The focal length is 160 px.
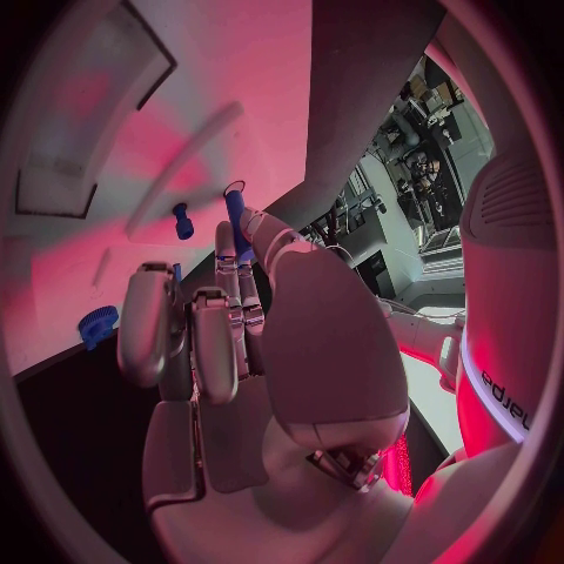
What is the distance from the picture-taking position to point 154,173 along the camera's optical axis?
67mm

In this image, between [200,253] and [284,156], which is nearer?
[284,156]

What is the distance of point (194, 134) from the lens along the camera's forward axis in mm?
65

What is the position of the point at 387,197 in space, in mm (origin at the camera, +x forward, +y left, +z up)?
(2423, -2081, 1274)

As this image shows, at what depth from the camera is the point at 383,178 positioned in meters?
2.314

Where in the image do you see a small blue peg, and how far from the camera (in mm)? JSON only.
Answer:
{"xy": [235, 213], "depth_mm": 125}

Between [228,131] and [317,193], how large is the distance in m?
0.291

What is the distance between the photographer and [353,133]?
16.2 cm

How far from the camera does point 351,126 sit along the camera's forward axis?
0.478 ft

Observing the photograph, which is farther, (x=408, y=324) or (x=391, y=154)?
(x=391, y=154)

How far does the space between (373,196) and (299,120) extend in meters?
1.479

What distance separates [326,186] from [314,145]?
0.176 meters

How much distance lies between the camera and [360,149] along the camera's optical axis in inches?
8.48

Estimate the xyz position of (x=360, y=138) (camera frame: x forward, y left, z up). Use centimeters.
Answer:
(17.9, -12.3, 17.1)

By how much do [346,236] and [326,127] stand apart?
142.2 cm

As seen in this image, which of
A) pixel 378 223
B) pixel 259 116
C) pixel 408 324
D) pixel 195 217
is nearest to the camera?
pixel 259 116

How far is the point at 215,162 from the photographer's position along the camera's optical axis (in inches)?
3.56

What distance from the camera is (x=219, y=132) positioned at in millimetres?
72
